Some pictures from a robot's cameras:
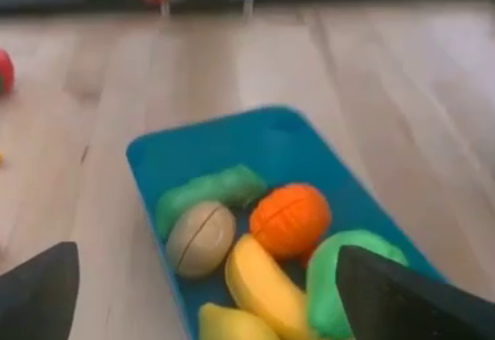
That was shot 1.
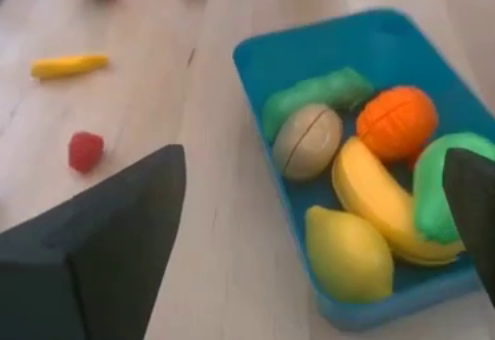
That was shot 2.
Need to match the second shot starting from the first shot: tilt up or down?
down
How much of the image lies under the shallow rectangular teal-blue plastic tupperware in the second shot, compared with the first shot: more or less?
more
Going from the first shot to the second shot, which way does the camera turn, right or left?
left
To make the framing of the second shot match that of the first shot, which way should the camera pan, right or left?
right
